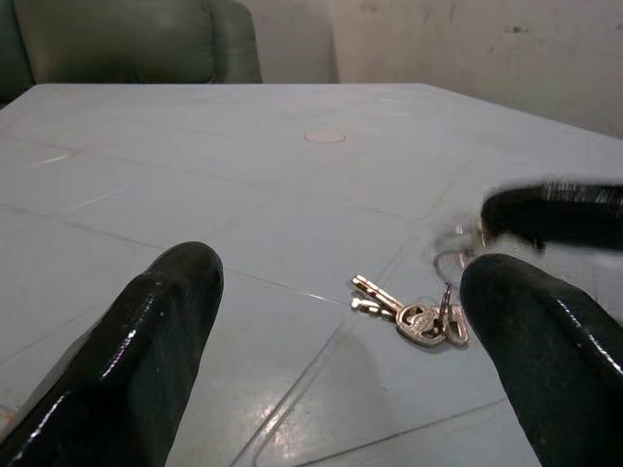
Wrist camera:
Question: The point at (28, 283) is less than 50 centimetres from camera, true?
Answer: yes

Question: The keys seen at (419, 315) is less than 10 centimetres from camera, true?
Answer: no

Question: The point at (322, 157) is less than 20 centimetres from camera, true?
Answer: no

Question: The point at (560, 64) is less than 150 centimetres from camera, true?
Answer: yes

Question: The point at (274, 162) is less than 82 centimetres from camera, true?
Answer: yes

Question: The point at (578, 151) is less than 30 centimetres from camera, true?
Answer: no

